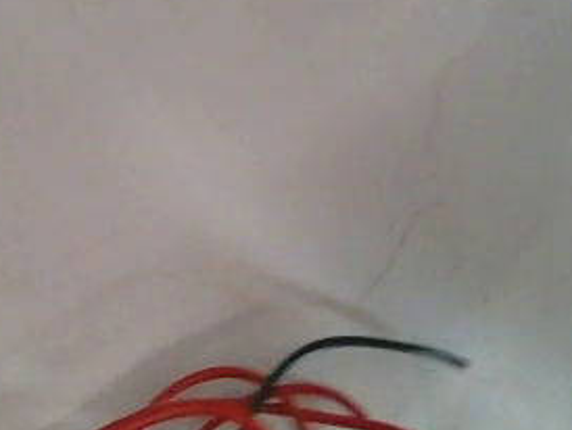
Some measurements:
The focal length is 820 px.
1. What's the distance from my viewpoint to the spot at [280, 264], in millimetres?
The camera is 254 mm from the spot at [280, 264].
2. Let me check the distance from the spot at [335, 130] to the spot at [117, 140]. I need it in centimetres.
That's roughly 7.3 cm.
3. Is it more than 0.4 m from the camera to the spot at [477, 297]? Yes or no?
No
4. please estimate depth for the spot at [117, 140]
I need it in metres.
0.240 m from the camera.
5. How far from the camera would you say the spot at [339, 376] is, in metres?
Roughly 0.253 m.
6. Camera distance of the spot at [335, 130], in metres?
The spot at [335, 130] sits about 0.272 m away.
